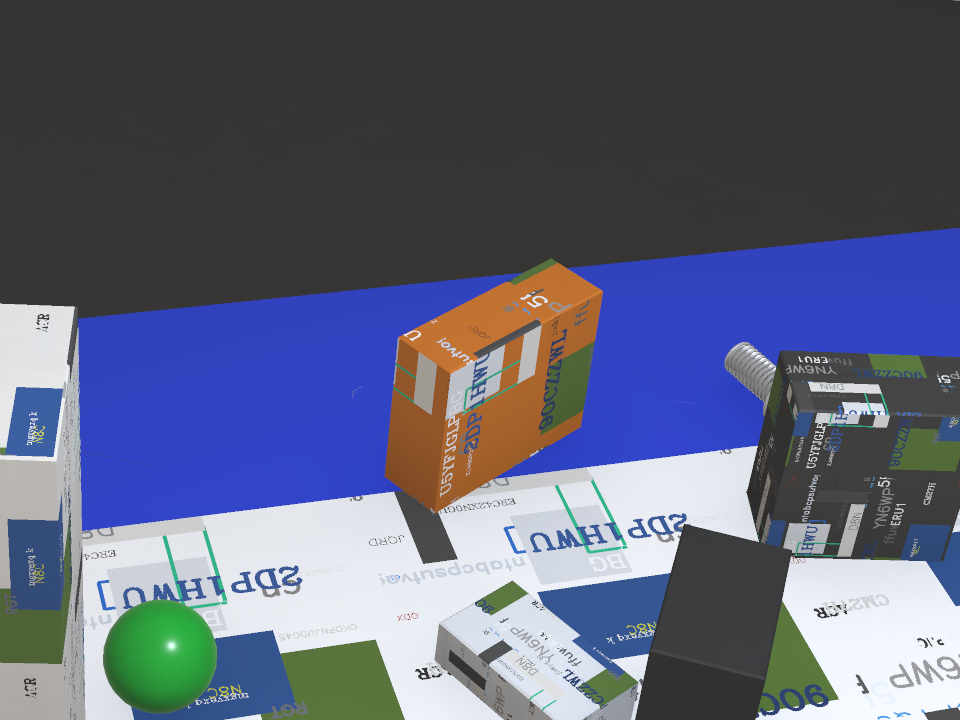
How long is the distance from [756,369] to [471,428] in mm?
149

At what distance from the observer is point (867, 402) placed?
815mm

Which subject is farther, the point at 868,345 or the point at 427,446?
the point at 868,345

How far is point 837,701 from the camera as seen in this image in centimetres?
79.4

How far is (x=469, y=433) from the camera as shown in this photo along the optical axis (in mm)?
842

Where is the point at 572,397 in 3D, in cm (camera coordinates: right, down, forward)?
(3.9, 1.6, 88.8)

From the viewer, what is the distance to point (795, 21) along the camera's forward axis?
9.971 feet

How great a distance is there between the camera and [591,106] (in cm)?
279.3

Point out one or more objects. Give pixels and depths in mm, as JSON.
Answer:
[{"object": "box", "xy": [714, 629], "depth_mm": 717}]

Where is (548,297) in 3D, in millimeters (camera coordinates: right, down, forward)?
(27, -25, 855)

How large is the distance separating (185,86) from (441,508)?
76.90 inches

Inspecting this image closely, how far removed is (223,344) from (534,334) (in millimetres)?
161

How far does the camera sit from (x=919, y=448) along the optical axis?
82.3 centimetres

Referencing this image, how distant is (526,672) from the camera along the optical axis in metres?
0.761

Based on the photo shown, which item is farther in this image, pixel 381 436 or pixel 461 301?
pixel 461 301

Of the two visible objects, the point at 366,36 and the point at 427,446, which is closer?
the point at 427,446

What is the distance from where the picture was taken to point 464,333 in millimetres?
830

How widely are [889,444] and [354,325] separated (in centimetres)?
25.5
